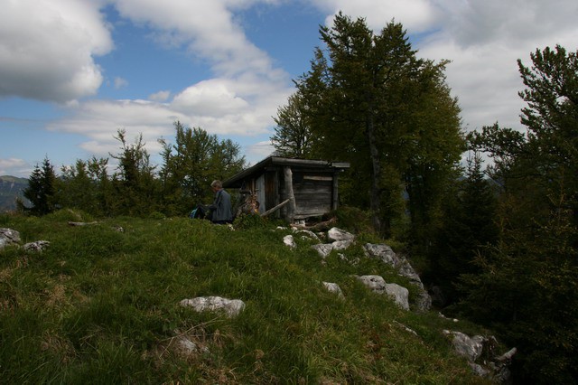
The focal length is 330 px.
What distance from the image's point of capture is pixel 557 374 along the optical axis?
7480mm

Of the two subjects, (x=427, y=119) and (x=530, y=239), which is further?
(x=427, y=119)

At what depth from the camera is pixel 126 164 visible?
71.4 ft

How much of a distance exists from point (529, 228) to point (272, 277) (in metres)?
8.99

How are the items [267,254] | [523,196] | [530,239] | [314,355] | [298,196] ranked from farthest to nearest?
1. [523,196]
2. [298,196]
3. [530,239]
4. [267,254]
5. [314,355]

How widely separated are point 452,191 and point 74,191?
1053 inches

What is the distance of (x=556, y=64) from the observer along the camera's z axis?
1309 cm

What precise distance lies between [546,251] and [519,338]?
240cm

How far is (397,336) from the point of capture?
541 centimetres

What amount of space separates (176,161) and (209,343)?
71.2 feet

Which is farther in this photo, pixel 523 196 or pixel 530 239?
pixel 523 196

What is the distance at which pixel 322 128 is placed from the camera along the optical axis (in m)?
19.7

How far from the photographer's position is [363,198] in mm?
24891

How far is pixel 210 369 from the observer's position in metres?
3.34

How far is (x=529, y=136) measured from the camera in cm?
1370

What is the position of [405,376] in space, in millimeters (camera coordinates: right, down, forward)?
(1512, 2394, 4242)

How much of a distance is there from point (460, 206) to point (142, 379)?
52.9 ft

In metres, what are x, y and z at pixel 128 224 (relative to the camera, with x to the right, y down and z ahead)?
(-4.69, 0.94, 9.52)

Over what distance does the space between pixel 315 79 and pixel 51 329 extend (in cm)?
1782

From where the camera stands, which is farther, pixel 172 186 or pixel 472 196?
pixel 172 186

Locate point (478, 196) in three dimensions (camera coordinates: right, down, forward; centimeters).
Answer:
(898, 19, 1545)

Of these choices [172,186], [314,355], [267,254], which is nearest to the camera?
[314,355]

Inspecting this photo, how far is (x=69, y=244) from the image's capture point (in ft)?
20.5
